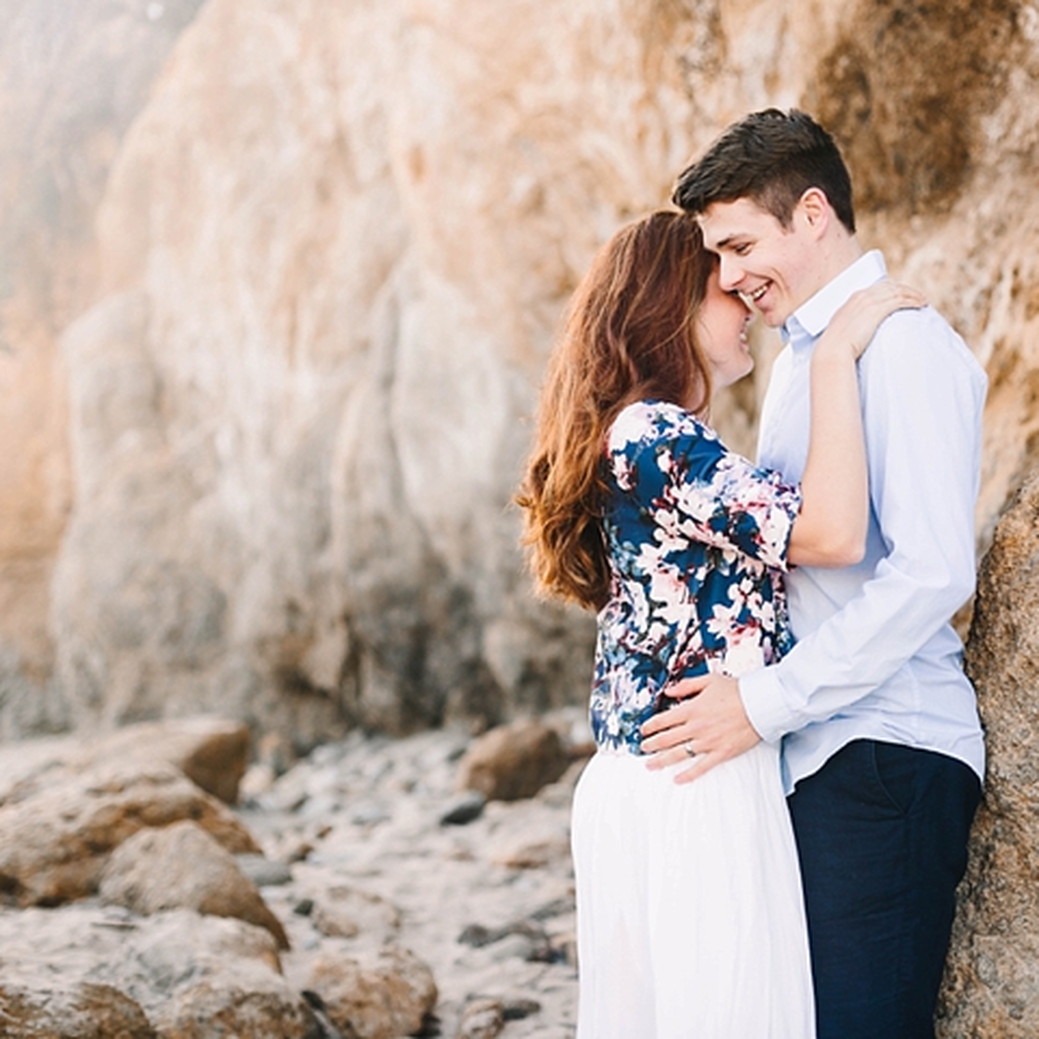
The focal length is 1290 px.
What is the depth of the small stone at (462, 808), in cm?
791.4
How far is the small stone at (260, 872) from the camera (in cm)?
630.1
